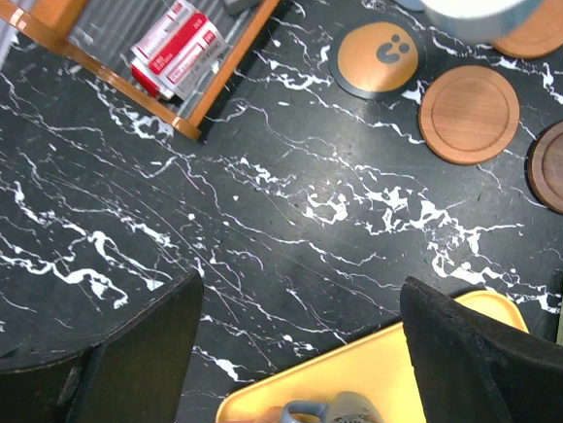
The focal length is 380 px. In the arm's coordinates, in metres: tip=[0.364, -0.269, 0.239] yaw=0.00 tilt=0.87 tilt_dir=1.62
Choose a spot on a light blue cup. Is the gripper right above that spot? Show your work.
Light blue cup: at (481, 28)
Where the gripper would land: (316, 254)
Error right in the picture ≈ 0.094 m
Error up in the picture ≈ 0.131 m
Picture right, in the arm's axes = (cos(yaw), sin(yaw)) = (cos(0.00), sin(0.00)) = (1.000, 0.000)
Picture up, in the arm's axes = (-sin(yaw), cos(yaw)) = (0.000, 1.000)
Move = error right × picture right + error up × picture up = 0.094 × (1.000, 0.000) + 0.131 × (0.000, 1.000) = (0.094, 0.131) m
New position = tip + move = (0.364, -0.269) + (0.094, 0.131) = (0.458, -0.138) m
Length of the move = √(0.094² + 0.131²) = 0.161 m
Lined up (within 0.02 m)? 0.161 ≥ 0.02, so no
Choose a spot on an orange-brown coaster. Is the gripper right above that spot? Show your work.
Orange-brown coaster: at (469, 115)
Where the gripper would land: (316, 254)
Error right in the picture ≈ 0.140 m
Error up in the picture ≈ 0.130 m
Picture right, in the arm's axes = (cos(yaw), sin(yaw)) = (cos(0.00), sin(0.00)) = (1.000, 0.000)
Picture up, in the arm's axes = (-sin(yaw), cos(yaw)) = (0.000, 1.000)
Move = error right × picture right + error up × picture up = 0.140 × (1.000, 0.000) + 0.130 × (0.000, 1.000) = (0.140, 0.130) m
New position = tip + move = (0.364, -0.269) + (0.140, 0.130) = (0.504, -0.139) m
Length of the move = √(0.140² + 0.130²) = 0.191 m
Lined up (within 0.02 m)? 0.191 ≥ 0.02, so no
